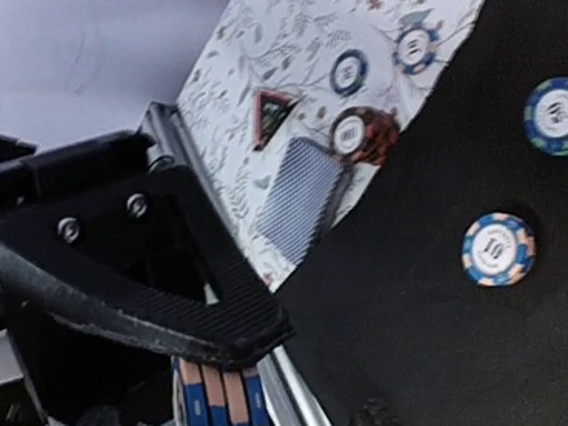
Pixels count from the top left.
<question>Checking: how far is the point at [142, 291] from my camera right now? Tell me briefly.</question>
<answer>About 4.3 inches.</answer>
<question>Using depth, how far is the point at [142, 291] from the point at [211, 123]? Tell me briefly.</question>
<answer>Estimated: 19.1 inches.</answer>
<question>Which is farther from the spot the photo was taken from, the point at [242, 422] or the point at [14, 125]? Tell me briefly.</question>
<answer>Looks like the point at [14, 125].</answer>
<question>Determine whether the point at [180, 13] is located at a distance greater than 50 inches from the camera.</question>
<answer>no</answer>
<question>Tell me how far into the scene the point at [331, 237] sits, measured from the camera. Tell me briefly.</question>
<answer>About 15.1 inches from the camera.</answer>
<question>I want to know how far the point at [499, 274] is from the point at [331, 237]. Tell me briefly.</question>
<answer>Just about 5.6 inches.</answer>
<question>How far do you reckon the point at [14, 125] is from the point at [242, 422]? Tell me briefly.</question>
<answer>roughly 27.4 inches</answer>
